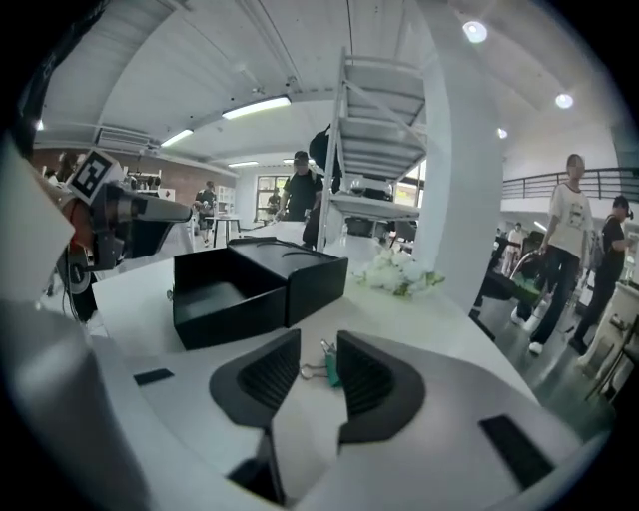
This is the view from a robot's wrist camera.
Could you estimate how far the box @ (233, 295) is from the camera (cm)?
25.0 cm
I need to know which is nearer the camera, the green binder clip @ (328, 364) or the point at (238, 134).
the green binder clip @ (328, 364)
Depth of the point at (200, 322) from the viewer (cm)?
11.0 cm
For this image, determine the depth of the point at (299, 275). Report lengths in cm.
18.7 cm
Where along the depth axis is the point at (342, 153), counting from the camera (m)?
1.042 m
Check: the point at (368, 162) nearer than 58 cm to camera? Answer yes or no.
no
